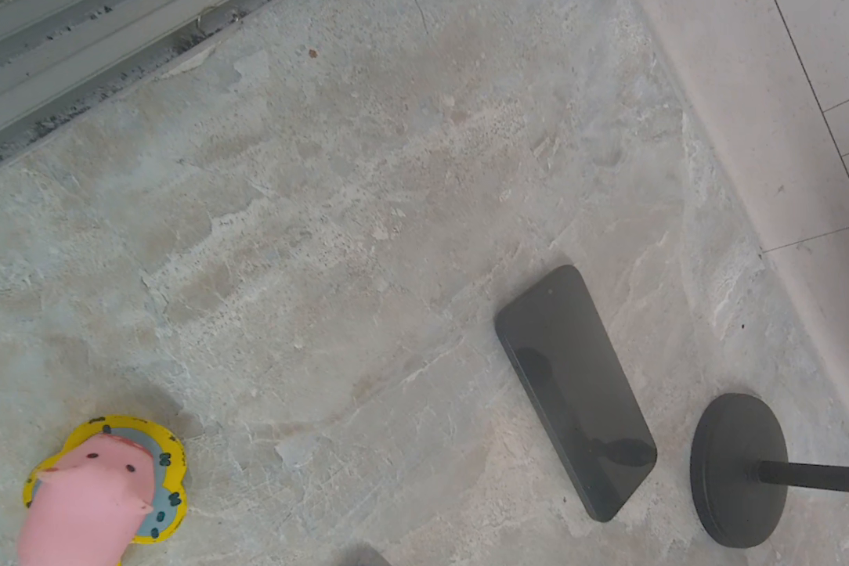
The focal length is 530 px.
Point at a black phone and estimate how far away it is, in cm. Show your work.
Position in the image: (553, 333)
Edges: (530, 287), (633, 493)
Size in pixels = sqrt((633 - 530)^2 + (493 - 287)^2) = 230 px
Actual size: about 14.1 cm
Distance from the camera = focal length * actual size / size in pixels = 530 * 14.1 / 230 = 32.5 cm
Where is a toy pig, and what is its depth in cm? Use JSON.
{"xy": [88, 510], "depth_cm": 16.4}
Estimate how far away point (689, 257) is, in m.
0.402
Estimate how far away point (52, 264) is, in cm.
19.5
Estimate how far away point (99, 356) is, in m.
0.200
